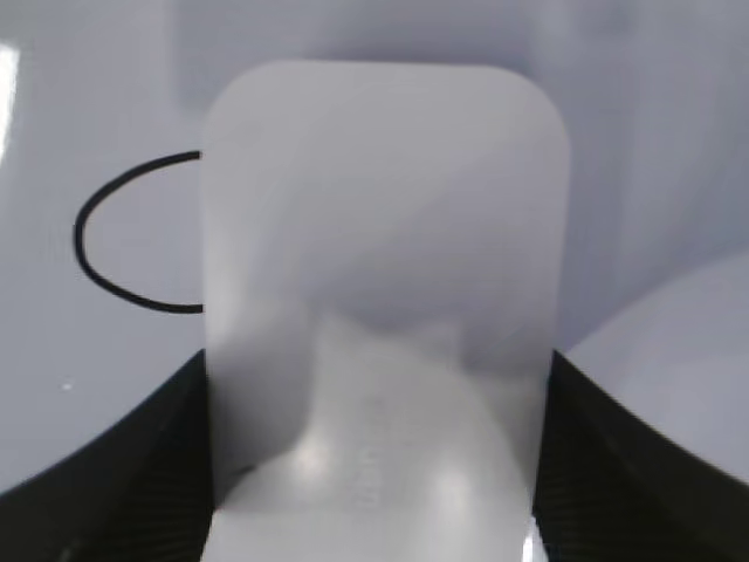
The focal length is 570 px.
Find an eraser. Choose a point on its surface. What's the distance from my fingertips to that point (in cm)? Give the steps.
Where the fingertips would meet: at (371, 380), depth ~ 12.1 cm
Eraser: at (379, 293), depth ~ 10.0 cm
Forward = object depth - fingertip depth = 10.0 - 12.1 = -2.1 cm
Right of the fingertips ~ 0.2 cm
Down from the fingertips ~ -2.0 cm
Total distance = sqrt(forward**2 + right**2 + down**2) = sqrt((-2.1)**2 + 0.2**2 + (-2.0)**2) = 2.9 cm
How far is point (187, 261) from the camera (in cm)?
13.2
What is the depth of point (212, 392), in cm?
10.2
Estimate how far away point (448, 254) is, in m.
0.10
